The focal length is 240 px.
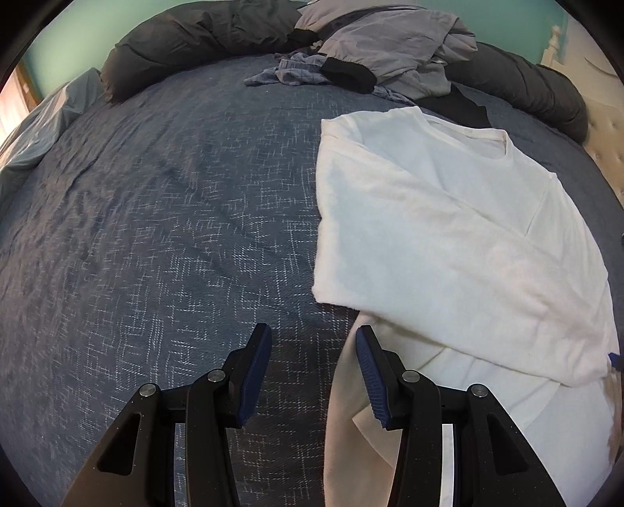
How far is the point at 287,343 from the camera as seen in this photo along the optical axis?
0.433ft

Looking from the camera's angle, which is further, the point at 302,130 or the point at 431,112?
the point at 431,112

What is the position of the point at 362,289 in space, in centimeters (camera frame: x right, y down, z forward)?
(2.9, 1.3, 13.5)

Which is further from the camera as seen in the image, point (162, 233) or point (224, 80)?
point (224, 80)

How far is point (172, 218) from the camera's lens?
17.3cm

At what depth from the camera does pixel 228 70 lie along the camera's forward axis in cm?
37.4

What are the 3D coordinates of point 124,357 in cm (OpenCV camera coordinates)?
(-12.6, 6.1, 11.7)

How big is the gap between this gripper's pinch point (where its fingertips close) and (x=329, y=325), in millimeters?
13

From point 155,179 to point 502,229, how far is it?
13.41 inches

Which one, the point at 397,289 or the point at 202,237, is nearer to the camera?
the point at 397,289

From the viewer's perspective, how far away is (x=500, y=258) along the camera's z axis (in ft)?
0.51

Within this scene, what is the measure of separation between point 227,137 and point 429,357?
0.28 metres

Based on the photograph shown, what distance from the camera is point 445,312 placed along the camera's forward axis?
135 mm

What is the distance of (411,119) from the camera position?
0.26 meters

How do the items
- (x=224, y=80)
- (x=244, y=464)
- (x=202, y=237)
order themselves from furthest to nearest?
1. (x=224, y=80)
2. (x=202, y=237)
3. (x=244, y=464)

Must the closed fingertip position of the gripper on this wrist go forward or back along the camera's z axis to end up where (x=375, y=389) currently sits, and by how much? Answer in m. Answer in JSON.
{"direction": "back", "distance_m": 0.052}

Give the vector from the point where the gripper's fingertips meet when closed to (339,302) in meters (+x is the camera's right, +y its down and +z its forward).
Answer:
(0.015, -0.015, 0.001)

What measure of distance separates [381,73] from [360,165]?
260 mm

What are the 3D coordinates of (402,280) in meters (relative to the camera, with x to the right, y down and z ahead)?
(0.057, 0.008, 0.144)

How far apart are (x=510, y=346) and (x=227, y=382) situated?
18.4cm

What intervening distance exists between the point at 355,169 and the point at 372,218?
48mm

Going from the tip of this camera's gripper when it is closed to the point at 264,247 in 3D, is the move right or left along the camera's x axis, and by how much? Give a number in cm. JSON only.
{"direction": "left", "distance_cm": 3.2}

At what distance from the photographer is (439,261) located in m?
0.15

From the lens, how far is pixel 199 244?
6.34 inches

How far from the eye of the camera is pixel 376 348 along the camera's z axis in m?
0.09

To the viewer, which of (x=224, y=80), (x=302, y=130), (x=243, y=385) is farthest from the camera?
(x=224, y=80)

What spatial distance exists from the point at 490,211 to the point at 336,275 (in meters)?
0.18
